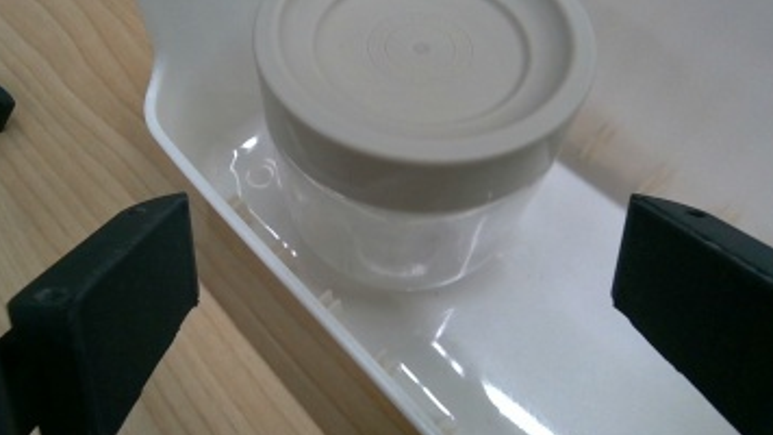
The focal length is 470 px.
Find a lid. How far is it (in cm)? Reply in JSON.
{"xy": [424, 33], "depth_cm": 11.6}
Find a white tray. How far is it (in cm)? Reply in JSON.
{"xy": [507, 357], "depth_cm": 15.5}
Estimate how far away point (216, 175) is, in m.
0.192
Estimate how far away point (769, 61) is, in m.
0.136
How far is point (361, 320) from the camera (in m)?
0.161
